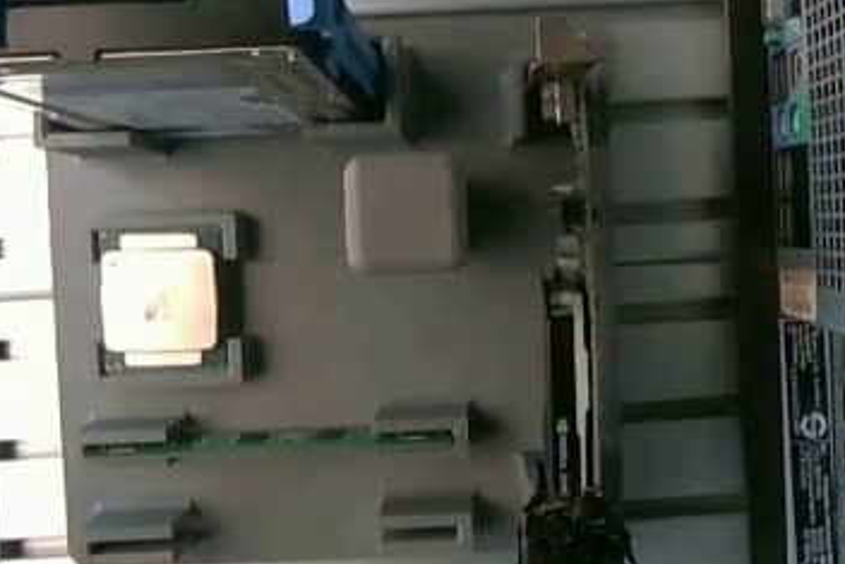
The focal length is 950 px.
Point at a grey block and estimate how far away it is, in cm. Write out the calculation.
Location: (409, 217)
Endpoints: (405, 152), (405, 272)
Size in pixels = 272 - 152 = 120 px
Physical size ≈ 2.9 cm
Distance = focal length · physical size / size in pixels = 950 · 2.9 / 120 = 23.0 cm
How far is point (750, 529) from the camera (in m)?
0.369
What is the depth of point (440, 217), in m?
0.229
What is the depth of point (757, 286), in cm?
36.3
